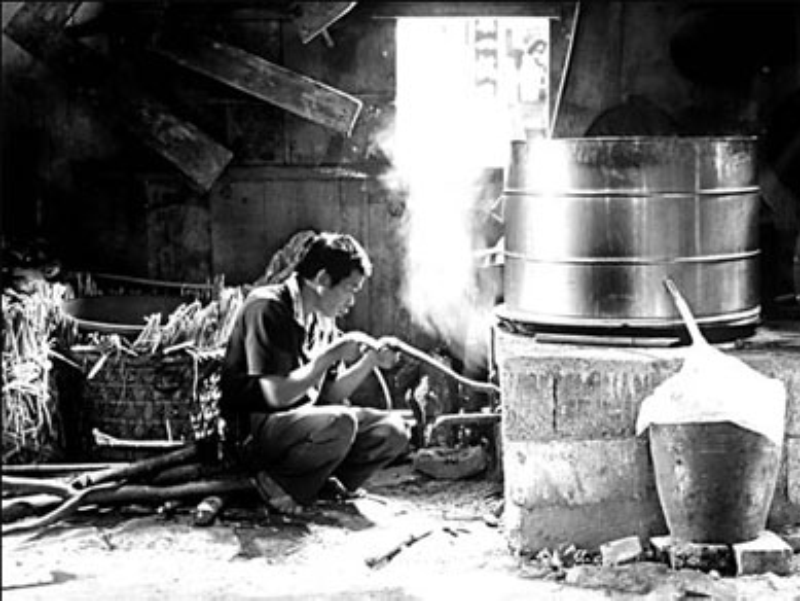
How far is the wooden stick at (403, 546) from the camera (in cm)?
584.2
